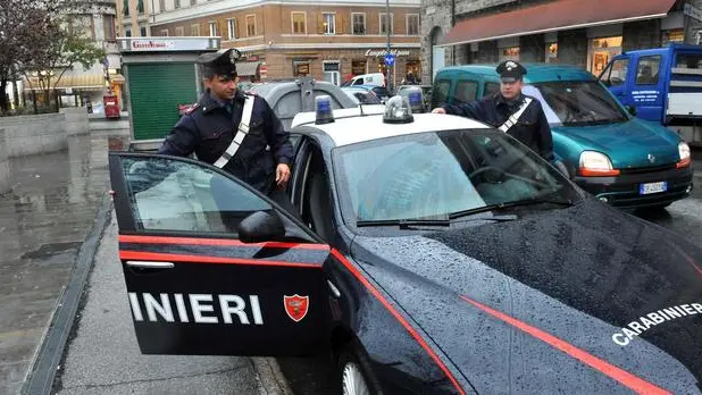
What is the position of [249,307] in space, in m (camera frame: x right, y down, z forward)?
(-0.50, 0.54, 3.10)

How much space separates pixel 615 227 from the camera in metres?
3.11

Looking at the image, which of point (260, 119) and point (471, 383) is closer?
point (471, 383)

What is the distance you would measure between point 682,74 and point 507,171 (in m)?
10.3

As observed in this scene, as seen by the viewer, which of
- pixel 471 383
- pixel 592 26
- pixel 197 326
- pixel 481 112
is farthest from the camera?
pixel 592 26

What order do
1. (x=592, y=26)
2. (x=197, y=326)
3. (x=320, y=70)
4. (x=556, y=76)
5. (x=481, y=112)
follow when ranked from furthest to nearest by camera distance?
1. (x=320, y=70)
2. (x=592, y=26)
3. (x=556, y=76)
4. (x=481, y=112)
5. (x=197, y=326)

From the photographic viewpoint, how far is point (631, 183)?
259 inches

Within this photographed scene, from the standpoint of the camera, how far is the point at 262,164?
446cm

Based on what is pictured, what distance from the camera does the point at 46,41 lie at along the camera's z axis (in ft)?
45.3

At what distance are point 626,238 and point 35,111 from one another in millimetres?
15854

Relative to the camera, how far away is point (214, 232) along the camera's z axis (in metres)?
3.23

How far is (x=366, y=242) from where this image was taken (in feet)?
9.56

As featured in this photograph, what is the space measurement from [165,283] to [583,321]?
1.96 m

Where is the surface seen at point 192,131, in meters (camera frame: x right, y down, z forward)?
(-1.06, -0.45, 4.24)

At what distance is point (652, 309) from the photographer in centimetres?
236

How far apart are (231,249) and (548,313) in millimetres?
1541

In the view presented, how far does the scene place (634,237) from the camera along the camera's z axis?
3018 millimetres

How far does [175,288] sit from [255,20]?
4925 cm

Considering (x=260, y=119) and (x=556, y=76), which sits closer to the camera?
(x=260, y=119)

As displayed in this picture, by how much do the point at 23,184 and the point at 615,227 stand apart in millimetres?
10471

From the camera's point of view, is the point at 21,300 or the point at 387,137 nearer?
the point at 387,137

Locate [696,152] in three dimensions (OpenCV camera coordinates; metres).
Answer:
(6.82, -0.88, 12.48)

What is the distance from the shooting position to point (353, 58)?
171 ft
